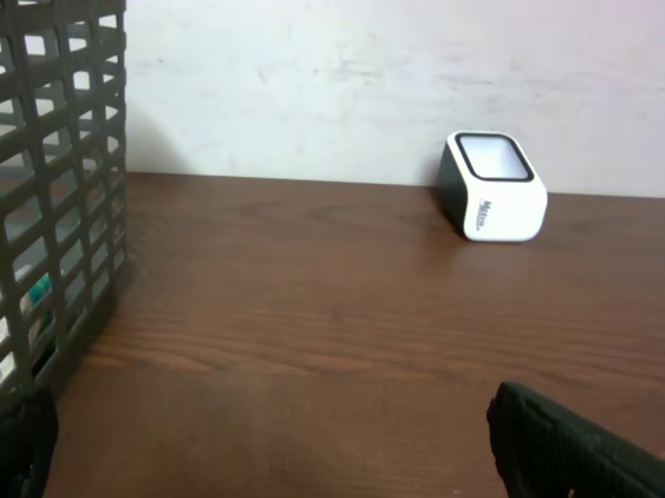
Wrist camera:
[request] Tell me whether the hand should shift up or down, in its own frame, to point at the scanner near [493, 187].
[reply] down
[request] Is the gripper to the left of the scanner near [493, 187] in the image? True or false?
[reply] True
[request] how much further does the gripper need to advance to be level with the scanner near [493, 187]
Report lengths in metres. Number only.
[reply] 0.376
